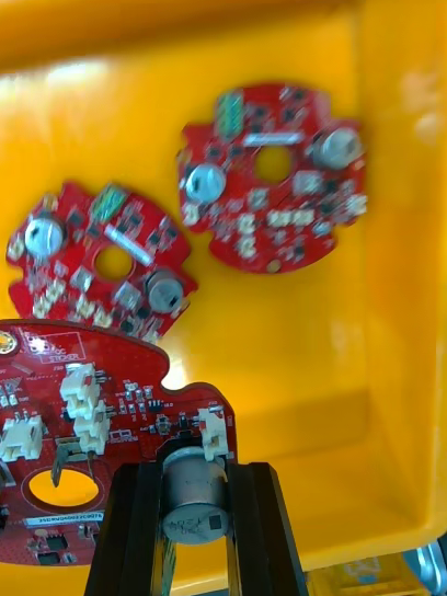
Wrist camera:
Query: Can you tell how far the surface at column 339, row 104 is from the camera? Round it.
Result: 20 cm
Query: What distance separates the surface at column 1, row 76 from the camera? Round it.
Result: 18 cm
Query: Please tell me the depth of the surface at column 310, row 253 as seen from the camera. Round it.
Result: 22 cm
Query: What's the camera's distance to the surface at column 46, row 232? Round it.
Result: 18 cm
Query: 10 cm — is the surface at column 291, row 288 closer than that to the camera?
Result: no
Query: depth of the surface at column 331, row 538 relative to the surface at column 243, row 114, how much more
Round it.
Result: 6 cm
Query: how far away is the surface at column 310, row 253 from the surface at column 331, row 538
Round it.
Result: 16 cm
